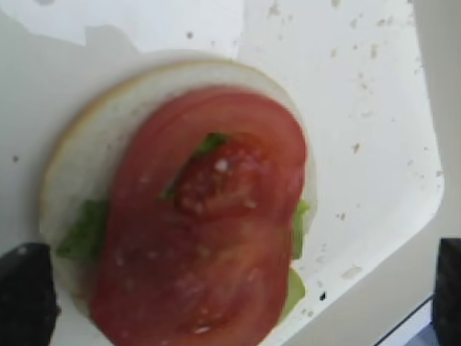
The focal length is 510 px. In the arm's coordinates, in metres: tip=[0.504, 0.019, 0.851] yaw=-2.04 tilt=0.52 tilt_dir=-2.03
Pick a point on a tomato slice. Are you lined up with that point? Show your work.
Tomato slice: at (190, 292)
Going straight down, the gripper lands at: (191, 223)
Error right in the image ≈ -0.003 m
Error up in the image ≈ -0.021 m
Image right, in the arm's axes = (cos(yaw), sin(yaw)) = (cos(-2.04), sin(-2.04)) = (-0.452, -0.892)
Image up, in the arm's axes = (-sin(yaw), cos(yaw)) = (0.892, -0.452)
Move = error right × image right + error up × image up = -0.003 × (-0.452, -0.892) + (-0.021) × (0.892, -0.452) = (-0.017, 0.012) m
Target = tip + move = (0.504, 0.019) + (-0.017, 0.012) = (0.487, 0.031) m
Distance to move = √((-0.017)² + 0.012²) = 0.021 m
Lined up (within 0.02 m)? 0.021 ≥ 0.02, so no
